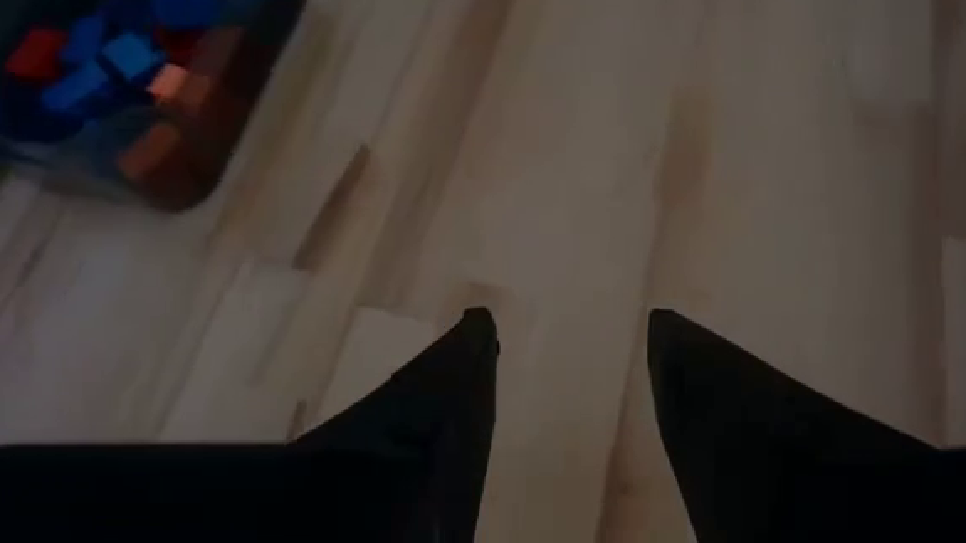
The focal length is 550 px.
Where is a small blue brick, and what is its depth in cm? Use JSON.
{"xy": [131, 56], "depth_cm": 29.5}
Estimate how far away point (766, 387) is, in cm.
7.2
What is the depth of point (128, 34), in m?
0.302
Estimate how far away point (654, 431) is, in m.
0.241
